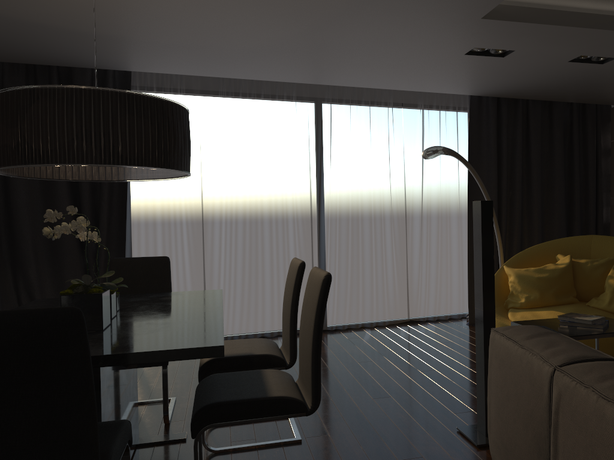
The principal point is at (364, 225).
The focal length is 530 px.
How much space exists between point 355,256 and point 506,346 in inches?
139

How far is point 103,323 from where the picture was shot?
82.6 inches

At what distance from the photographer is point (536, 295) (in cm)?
431

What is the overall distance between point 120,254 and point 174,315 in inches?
107

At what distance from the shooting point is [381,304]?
5.83 metres

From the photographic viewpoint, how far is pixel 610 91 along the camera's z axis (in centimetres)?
561

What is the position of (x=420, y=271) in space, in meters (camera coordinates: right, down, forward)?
(0.63, 0.53, 6.02)

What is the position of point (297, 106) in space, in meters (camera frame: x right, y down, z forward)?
(-0.71, -1.24, 5.51)

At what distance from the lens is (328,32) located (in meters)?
3.69

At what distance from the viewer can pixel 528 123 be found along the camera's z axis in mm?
6098

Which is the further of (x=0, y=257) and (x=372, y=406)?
(x=0, y=257)

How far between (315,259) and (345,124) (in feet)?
4.83

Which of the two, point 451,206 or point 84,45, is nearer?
point 84,45

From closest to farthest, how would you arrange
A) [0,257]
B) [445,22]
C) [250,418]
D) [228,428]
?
[250,418] → [228,428] → [445,22] → [0,257]

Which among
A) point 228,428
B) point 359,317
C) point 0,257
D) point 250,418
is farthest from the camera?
point 359,317

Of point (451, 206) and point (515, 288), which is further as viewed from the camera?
point (451, 206)

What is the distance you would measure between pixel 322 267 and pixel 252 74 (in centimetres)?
208

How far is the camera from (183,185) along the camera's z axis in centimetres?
511

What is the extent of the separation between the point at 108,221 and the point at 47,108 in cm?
294

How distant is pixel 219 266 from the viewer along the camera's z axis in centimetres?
517

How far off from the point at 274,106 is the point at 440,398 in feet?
11.2

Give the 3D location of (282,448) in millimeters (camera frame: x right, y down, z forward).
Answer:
(-428, 1164, 2736)

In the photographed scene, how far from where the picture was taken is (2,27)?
347 cm
